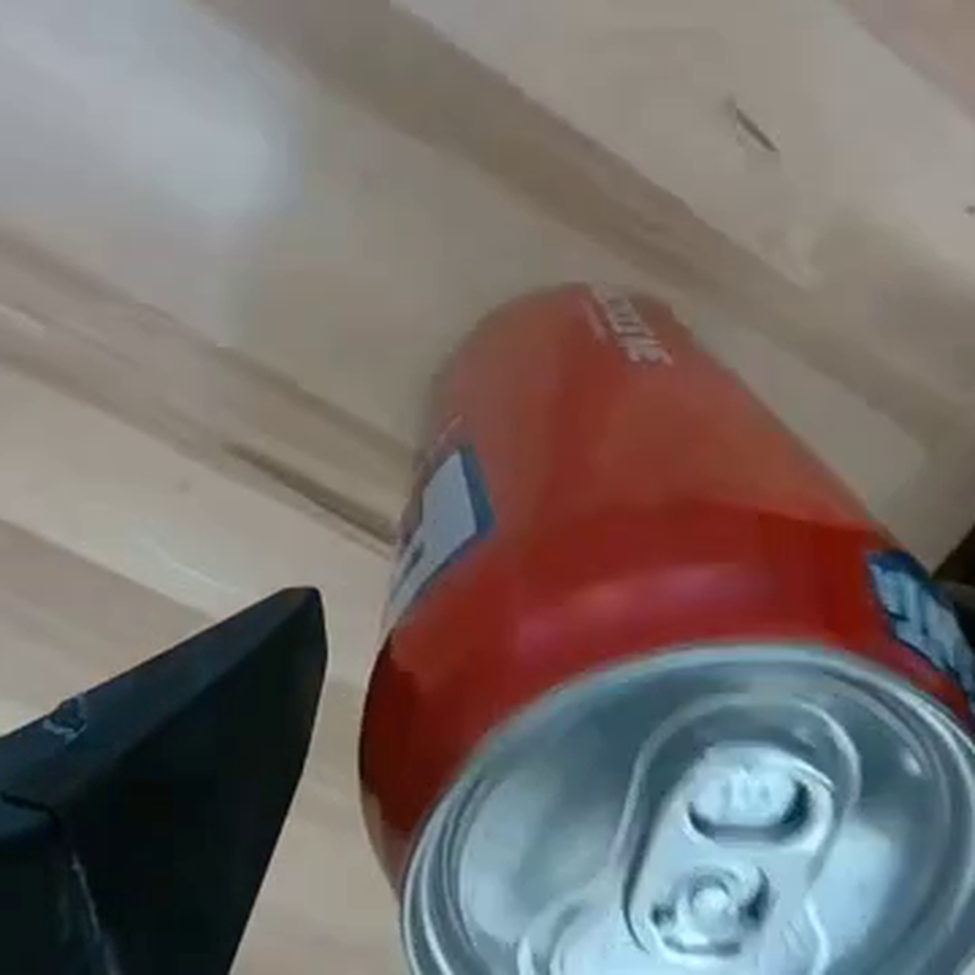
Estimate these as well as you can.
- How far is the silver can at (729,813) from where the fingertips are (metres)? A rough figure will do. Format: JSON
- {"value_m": 0.03}
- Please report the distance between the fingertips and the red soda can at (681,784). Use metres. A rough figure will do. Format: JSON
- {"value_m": 0.04}
